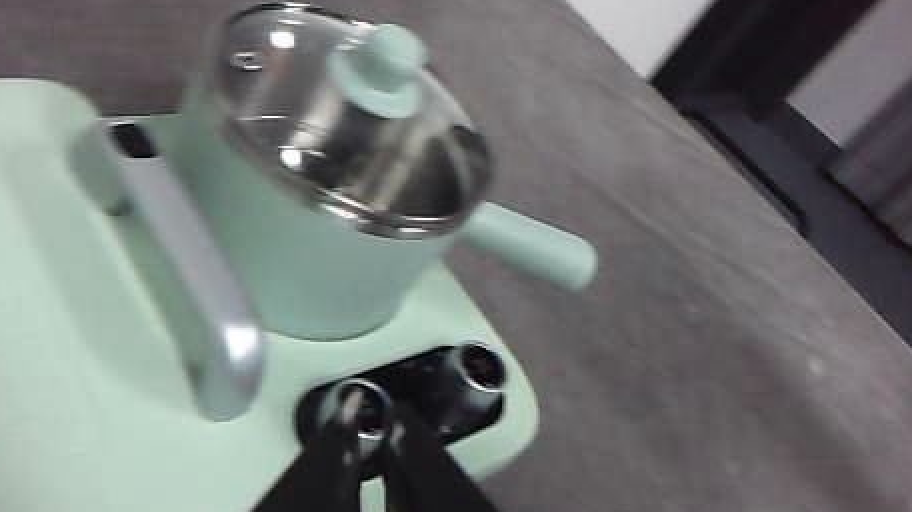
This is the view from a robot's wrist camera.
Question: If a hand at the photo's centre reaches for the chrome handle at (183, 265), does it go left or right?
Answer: left

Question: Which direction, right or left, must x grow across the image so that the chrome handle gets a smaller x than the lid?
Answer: right

